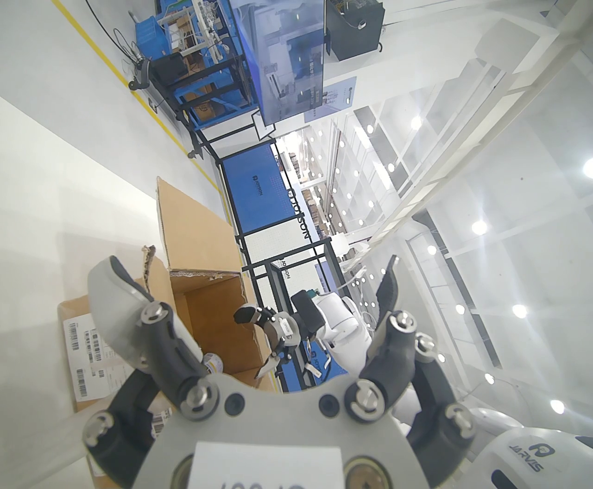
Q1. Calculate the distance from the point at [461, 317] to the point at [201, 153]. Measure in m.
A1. 6.05m

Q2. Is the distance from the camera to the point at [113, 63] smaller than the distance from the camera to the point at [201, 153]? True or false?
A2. True

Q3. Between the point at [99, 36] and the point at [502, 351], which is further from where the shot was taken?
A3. The point at [502, 351]

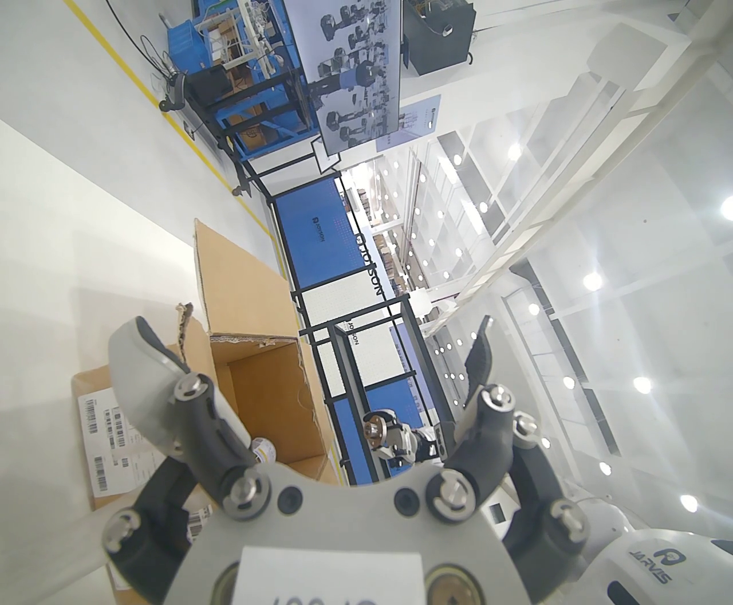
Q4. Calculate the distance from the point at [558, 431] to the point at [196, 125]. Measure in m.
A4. 6.93m

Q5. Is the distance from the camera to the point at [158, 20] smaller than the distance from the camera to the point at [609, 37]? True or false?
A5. True

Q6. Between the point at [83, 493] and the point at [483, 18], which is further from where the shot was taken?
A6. The point at [483, 18]

